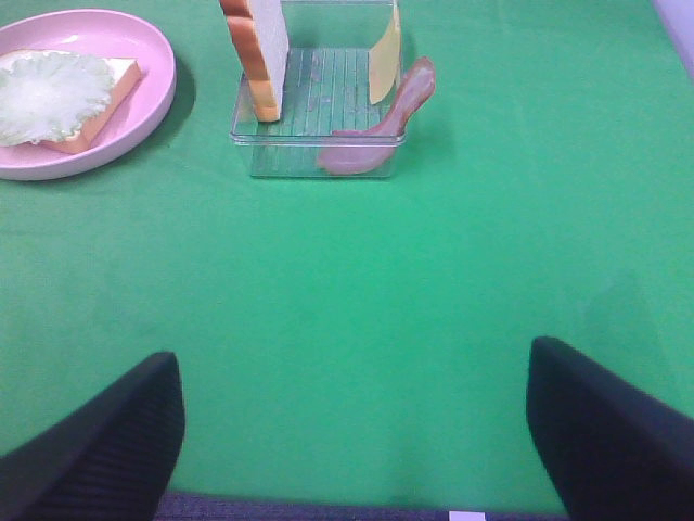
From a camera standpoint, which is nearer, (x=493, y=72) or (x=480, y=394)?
(x=480, y=394)

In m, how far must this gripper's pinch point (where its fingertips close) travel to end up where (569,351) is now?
0.05

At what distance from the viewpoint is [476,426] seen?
0.32m

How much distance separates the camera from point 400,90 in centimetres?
39.9

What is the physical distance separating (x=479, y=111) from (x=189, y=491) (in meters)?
0.37

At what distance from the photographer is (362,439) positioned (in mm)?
315

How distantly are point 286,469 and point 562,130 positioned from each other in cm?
34.3

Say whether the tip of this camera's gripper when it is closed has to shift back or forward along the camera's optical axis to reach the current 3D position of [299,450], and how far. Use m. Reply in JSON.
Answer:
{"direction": "forward", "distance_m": 0.191}

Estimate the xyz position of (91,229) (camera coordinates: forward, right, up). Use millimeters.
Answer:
(406, -190, 9)

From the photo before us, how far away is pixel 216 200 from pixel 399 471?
0.24m

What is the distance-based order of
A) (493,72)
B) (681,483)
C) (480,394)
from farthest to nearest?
(493,72), (480,394), (681,483)

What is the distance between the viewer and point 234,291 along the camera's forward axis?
0.37 meters

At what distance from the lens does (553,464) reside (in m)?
0.11

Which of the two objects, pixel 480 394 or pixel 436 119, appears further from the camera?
pixel 436 119

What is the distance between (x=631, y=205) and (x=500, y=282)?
127 millimetres

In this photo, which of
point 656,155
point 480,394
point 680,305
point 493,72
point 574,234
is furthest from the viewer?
point 493,72

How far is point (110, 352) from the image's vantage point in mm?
349

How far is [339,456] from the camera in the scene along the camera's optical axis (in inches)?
12.20

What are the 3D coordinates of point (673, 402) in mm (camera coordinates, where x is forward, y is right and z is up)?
(324, 193, -95)

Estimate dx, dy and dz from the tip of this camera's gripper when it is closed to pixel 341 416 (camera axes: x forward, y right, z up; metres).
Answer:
(0.202, -0.004, -0.072)

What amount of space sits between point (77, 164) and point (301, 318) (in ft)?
0.71

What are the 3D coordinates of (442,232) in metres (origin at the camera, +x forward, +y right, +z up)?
(0.398, 0.071, 0.006)

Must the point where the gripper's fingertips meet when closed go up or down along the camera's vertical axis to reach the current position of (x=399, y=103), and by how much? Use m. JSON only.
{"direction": "up", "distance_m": 0.132}

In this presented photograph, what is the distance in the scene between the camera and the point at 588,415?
95 millimetres

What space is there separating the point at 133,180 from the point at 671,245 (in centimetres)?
40.6

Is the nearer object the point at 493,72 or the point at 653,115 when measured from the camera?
the point at 653,115

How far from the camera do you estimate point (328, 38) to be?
540 millimetres
